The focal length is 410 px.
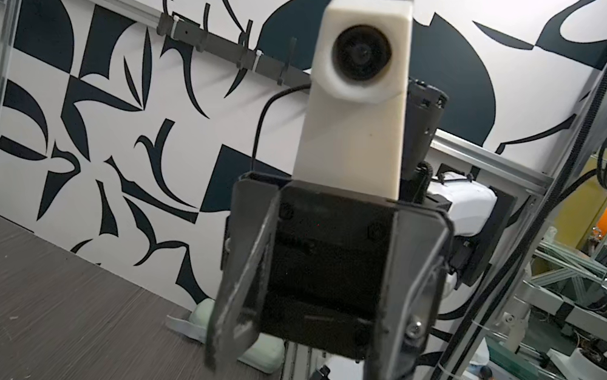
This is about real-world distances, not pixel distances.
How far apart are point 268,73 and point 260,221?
59.8cm

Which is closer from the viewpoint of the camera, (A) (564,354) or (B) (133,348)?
(B) (133,348)

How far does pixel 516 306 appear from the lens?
2.461 ft

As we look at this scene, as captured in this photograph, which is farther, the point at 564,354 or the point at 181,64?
the point at 564,354

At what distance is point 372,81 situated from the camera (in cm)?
15.6

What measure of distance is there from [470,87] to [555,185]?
0.200 meters

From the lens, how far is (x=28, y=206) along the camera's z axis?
80.8 cm

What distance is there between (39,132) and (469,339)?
2.989ft

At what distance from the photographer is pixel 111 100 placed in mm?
762

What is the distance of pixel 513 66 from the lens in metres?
0.710

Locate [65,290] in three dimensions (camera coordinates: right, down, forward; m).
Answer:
(-0.406, 0.159, 0.647)

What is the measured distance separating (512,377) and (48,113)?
113.9 cm

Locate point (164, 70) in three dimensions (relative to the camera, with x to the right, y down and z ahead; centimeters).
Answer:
(-26.3, -20.8, 74.5)

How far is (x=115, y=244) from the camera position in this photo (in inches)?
32.05

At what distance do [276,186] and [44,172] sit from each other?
813 millimetres

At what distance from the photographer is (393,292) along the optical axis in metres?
0.133

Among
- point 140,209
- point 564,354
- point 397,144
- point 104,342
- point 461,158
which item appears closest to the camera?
point 397,144

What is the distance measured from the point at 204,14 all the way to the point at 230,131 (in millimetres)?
196

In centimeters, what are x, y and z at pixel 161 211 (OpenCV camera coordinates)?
(-29.0, 4.0, 79.7)

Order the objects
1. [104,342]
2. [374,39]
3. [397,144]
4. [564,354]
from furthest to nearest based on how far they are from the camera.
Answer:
[564,354] → [104,342] → [397,144] → [374,39]

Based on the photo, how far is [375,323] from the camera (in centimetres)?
12.5

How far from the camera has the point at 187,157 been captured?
77.5 cm
